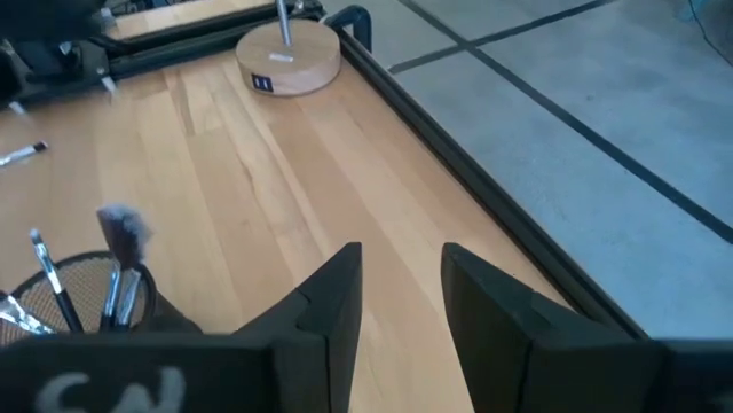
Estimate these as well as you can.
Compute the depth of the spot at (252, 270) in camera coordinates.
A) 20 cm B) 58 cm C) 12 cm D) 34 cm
D
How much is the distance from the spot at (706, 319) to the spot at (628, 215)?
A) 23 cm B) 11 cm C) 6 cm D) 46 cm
D
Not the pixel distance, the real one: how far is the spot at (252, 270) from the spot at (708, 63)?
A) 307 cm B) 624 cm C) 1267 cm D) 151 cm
A
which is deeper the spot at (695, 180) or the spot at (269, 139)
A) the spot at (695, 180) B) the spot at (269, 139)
A
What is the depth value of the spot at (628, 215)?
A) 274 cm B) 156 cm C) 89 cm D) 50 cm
B
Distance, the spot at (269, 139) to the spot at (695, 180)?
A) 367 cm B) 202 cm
B
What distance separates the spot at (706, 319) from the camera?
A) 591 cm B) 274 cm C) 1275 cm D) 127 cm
D
